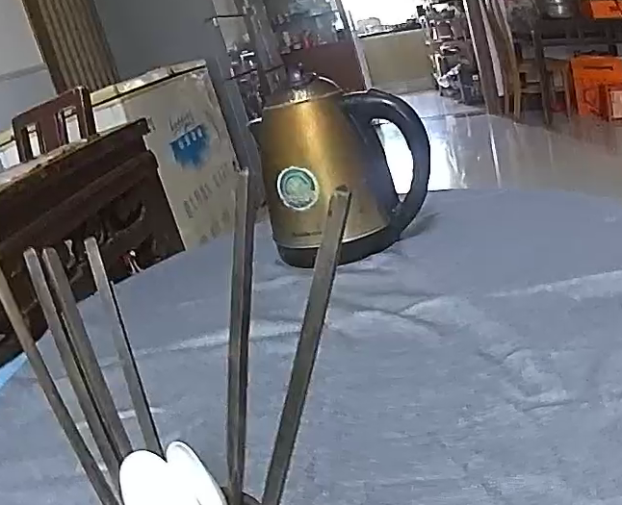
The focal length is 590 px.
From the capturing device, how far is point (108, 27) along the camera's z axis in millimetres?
3012

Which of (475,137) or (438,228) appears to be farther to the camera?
(475,137)

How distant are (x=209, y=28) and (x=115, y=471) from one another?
3.058 m

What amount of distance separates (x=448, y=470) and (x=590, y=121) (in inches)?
160.29

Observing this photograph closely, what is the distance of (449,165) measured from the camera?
3.238 m

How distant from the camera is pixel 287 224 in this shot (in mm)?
701

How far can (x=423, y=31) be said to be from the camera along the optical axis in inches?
187.77

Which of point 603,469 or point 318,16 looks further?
point 318,16

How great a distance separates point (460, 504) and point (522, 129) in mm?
3877

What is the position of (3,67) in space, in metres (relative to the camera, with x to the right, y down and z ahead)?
(-1.264, -0.868, 2.217)

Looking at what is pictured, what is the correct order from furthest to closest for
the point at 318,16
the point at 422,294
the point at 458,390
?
1. the point at 318,16
2. the point at 422,294
3. the point at 458,390

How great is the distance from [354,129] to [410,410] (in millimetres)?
364

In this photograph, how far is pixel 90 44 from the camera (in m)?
2.898

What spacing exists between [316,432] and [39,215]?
0.597 m

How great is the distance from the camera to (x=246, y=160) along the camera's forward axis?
3.123 m

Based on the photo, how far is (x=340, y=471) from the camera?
14.37 inches

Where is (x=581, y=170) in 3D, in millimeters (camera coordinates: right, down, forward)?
(1366, -482, 2803)

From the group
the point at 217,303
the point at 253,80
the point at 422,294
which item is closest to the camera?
the point at 422,294

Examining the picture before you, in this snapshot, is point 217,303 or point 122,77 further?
point 122,77

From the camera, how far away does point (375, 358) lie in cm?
48.5

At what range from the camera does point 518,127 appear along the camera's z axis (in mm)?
3888

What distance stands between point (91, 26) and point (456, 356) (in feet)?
10.231

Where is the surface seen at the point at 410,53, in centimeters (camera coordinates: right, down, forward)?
(85.7, -175.3, 487.8)
